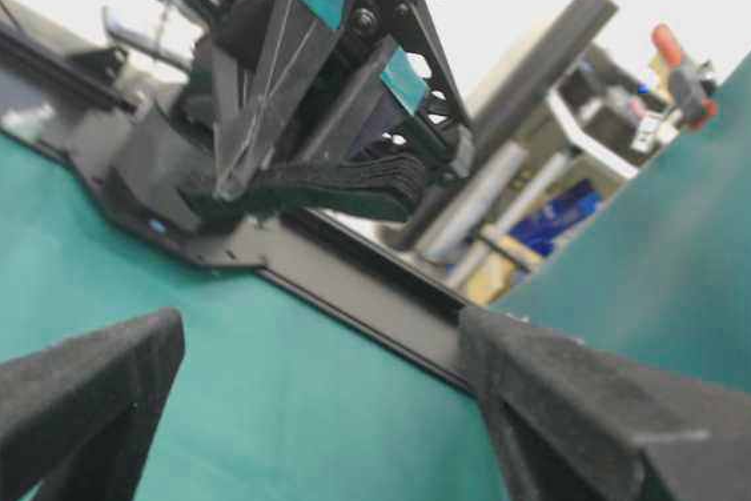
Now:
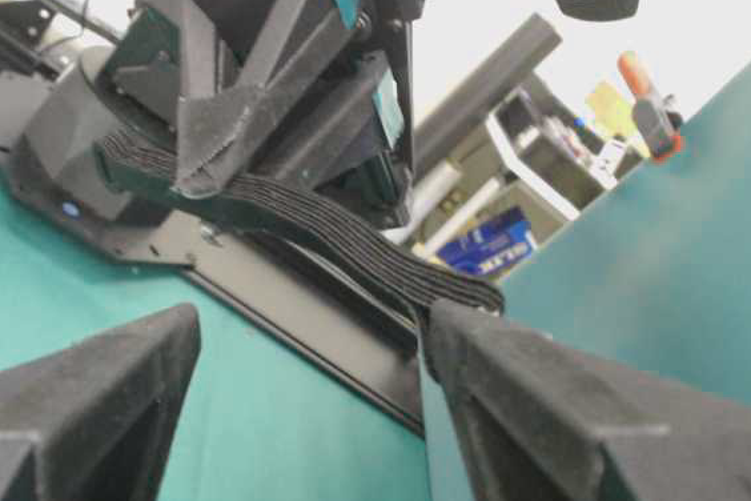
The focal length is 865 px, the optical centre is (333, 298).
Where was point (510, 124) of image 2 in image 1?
[572, 97]
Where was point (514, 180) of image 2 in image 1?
[580, 153]
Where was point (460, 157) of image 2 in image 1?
[524, 136]
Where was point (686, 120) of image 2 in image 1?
[719, 86]
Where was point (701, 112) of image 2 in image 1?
[730, 79]
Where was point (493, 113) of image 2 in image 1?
[554, 89]
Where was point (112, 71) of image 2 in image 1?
[182, 103]
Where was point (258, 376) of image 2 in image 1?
[332, 359]
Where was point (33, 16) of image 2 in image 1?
[110, 58]
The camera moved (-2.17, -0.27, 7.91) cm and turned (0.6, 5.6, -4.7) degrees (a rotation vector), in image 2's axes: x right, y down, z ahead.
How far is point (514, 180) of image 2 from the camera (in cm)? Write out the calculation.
In image 1: (580, 153)
Lens distortion: small
Without the rotation = (580, 153) rotated by (-0.6, -5.6, 4.7) degrees = (501, 182)
Disparity in x = 501 - 514 = -13 px
Pixels from centre = 501 - 333 = 168 px
Depth = (focal length × move right - pixels from centre × move ahead) / disparity = (865 × (-2.17) - 168 × 7.91) / (-13) = (-1877.05 - 1328.88) / (-13) = -3205.93 / (-13) = 246.6 cm
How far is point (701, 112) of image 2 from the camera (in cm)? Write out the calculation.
In image 1: (730, 79)
Lens distortion: small
Without the rotation = (730, 79) rotated by (-0.6, -5.6, 4.7) degrees = (646, 125)
Disparity in x = 646 - 701 = -55 px
Pixels from centre = 646 - 333 = 313 px
Depth = (focal length × move right - pixels from centre × move ahead) / disparity = (865 × (-2.17) - 313 × 7.91) / (-55) = (-1877.05 - 2475.83) / (-55) = -4352.88 / (-55) = 79.1 cm
